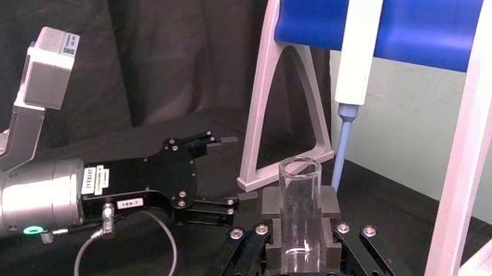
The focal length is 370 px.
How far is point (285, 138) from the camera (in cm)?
69.1
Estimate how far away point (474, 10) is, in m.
0.276
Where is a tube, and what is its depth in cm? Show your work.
Pixel: (299, 186)
Edge pixels: (280, 220), (322, 217)
Apparent span = sqrt((322 - 280)^2 + (220 - 217)^2) = 42 px
Real span ≈ 1.6 cm
Depth = focal length * real span / apparent span = 370 * 1.6 / 42 = 14.1 cm
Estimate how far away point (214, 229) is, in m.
0.436
